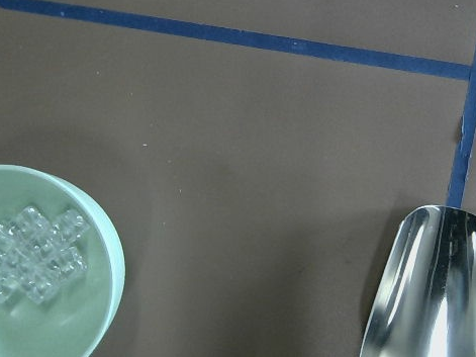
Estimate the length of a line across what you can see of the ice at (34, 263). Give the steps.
True span ≈ 6.7 cm
Endpoints: (34, 206), (34, 301)
Span in pixels = 301 − 206 = 95 px
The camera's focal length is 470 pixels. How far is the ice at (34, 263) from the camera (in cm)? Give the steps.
Distance = focal length × true span ÷ span in pixels = 470 × 6.7 ÷ 95 = 33.1 cm
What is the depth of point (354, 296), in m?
0.32
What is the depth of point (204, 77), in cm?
32.1
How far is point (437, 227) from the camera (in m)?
0.30
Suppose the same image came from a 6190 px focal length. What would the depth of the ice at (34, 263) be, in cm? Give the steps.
Distance = focal length × true span ÷ span in pixels = 6190 × 6.7 ÷ 95 = 436.6 cm
